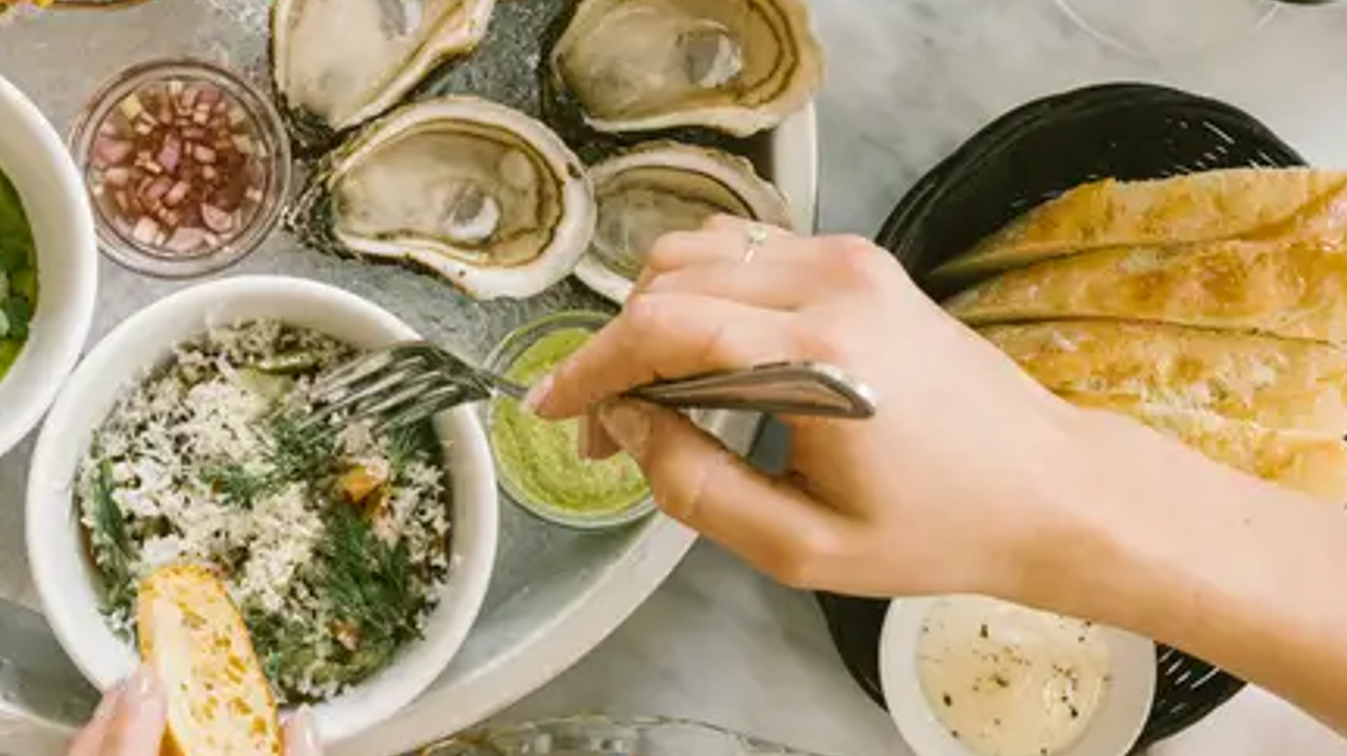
The bowl with breadcrumbs and dill at pixel 264,501 and the white ceramic bowl at pixel 145,357: distance?
Answer: It comes to 0.058 meters.
Estimate, in the real 3D scene, the distance from the fork at pixel 470,382 to the point at 401,410.
Answer: They're about 0.024 meters apart.
how far is it the point at 482,14 to the point at 635,4
Answer: Roughly 0.055 meters in a straight line.
Check whether the distance from the camera to the point at 635,4 is below 2.3 meters.
Answer: Yes.
Along the viewing direction, how far away is the bowl with breadcrumbs and dill at pixel 264,501?
Answer: Maybe 1.048 meters.
distance from camera to the fork at pixel 470,382?
Answer: The camera is 1.016 meters from the fork at pixel 470,382.
